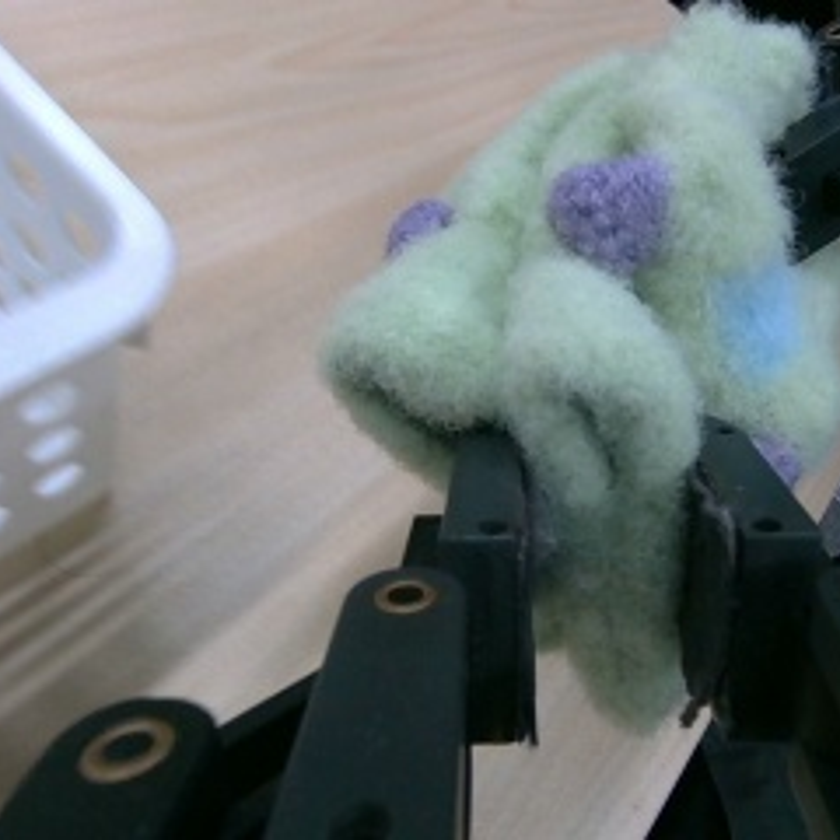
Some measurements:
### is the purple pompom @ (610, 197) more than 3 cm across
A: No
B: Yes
A: No

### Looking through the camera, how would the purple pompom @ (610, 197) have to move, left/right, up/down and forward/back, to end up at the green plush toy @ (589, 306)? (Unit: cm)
Left 0.3 cm, down 1.4 cm, back 0.3 cm

